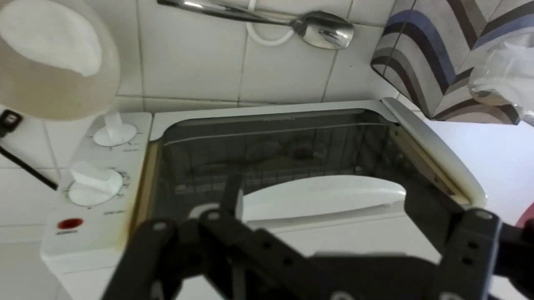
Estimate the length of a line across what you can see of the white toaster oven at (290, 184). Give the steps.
Physical span ≈ 35.4 cm
Edge pixels: (49, 213), (463, 164)
Span in the image = √((463 - 49)² + (213 - 164)²) = 417 px
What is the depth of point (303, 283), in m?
0.07
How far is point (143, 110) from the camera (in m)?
0.37
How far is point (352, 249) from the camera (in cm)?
26.3
